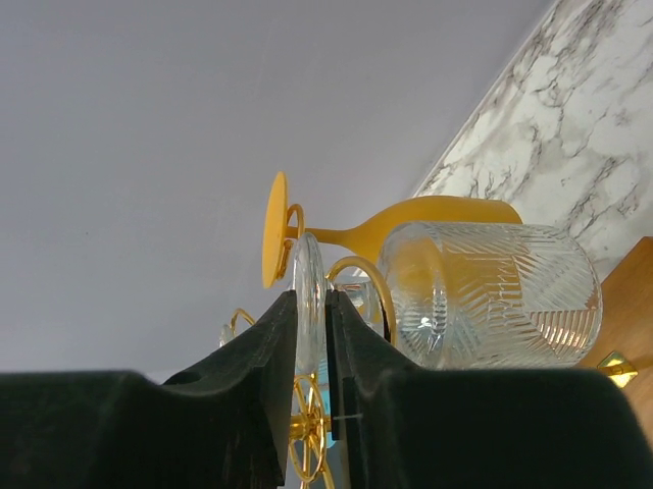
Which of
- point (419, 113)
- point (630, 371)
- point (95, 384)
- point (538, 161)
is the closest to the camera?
point (95, 384)

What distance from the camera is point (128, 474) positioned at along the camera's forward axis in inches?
1.28

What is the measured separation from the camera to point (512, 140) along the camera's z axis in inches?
19.36

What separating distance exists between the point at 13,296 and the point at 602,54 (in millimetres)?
910

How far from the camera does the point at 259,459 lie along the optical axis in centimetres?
7.1

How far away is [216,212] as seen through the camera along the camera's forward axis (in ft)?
2.060

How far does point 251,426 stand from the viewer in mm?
64

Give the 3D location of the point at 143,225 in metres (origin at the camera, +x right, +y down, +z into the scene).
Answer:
(-0.288, -0.034, 0.615)

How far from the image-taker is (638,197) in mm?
360

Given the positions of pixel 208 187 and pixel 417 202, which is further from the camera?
pixel 208 187

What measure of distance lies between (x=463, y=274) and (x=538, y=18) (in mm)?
440

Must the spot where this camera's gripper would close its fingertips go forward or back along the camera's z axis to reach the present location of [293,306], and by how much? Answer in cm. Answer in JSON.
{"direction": "back", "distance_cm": 2.4}

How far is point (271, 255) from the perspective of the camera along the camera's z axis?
0.260 meters

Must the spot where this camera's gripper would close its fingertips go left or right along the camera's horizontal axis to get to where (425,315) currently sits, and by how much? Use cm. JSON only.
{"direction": "right", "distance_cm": 4.7}

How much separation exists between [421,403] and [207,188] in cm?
59.0

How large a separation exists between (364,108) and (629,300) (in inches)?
14.28

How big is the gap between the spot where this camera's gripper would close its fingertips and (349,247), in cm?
12.9

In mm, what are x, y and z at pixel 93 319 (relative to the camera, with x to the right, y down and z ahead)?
(-475, 145, 796)

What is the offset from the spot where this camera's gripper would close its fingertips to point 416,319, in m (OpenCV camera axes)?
(0.044, 0.012, 0.024)

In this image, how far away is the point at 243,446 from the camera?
0.060 meters

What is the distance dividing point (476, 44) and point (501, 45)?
34 millimetres

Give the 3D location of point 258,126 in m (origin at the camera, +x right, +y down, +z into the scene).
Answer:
(-0.092, -0.156, 0.515)

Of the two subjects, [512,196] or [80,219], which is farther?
[80,219]

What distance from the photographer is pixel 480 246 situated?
7.24 inches

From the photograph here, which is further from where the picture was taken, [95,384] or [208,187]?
[208,187]

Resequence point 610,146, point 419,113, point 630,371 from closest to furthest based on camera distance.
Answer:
1. point 630,371
2. point 610,146
3. point 419,113

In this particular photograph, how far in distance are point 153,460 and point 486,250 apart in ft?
0.559
